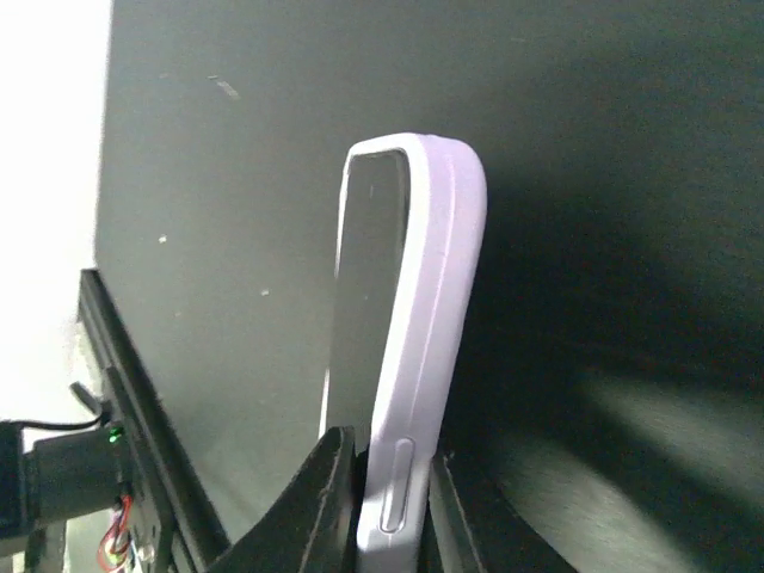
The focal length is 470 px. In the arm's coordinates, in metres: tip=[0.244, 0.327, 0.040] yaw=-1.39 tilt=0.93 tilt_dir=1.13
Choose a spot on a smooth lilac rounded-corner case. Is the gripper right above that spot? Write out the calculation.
Smooth lilac rounded-corner case: pixel (436, 275)
Spot straight below the gripper: (487, 422)
Error right in the image ≈ 0.025 m, ignoring height (the point only appears left of the landing spot because of the viewpoint)
Error up in the image ≈ 0.034 m
Image right, in the arm's axes = (cos(yaw), sin(yaw)) = (cos(-1.39), sin(-1.39)) = (0.180, -0.984)
Image up, in the arm's axes = (-sin(yaw), cos(yaw)) = (0.984, 0.180)
Move = error right * image right + error up * image up = 0.025 * (0.180, -0.984) + 0.034 * (0.984, 0.180) = (0.038, -0.018) m
New position = tip + move = (0.244, 0.327) + (0.038, -0.018) = (0.282, 0.309) m
Distance to move = sqrt(0.038^2 + (-0.018)^2) = 0.042 m
Lined up (within 0.02 m)? 0.042 >= 0.02, so no
